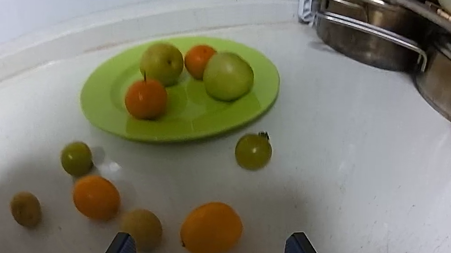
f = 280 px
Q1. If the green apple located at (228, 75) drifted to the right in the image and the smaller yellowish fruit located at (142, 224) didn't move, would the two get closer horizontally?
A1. no

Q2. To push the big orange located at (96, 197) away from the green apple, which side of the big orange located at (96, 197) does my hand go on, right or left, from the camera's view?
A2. right

